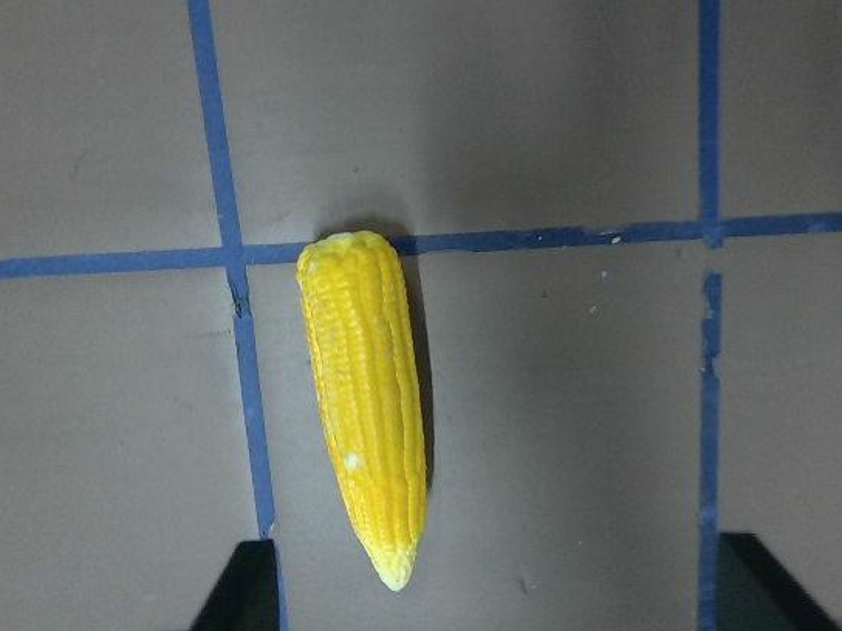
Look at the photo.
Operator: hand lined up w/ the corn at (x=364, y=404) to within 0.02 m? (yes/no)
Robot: no
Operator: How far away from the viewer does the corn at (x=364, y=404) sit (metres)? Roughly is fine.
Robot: Looks like 0.34 m.
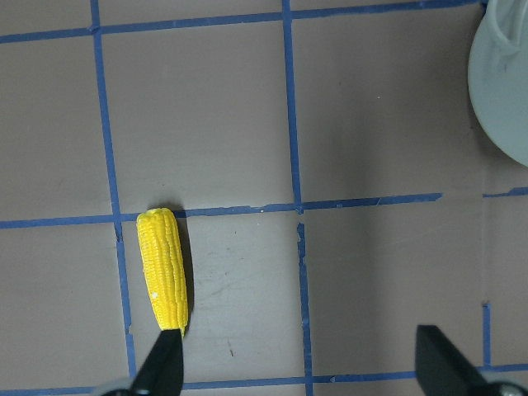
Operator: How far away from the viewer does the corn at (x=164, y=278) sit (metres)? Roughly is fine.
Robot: Looks like 0.48 m.
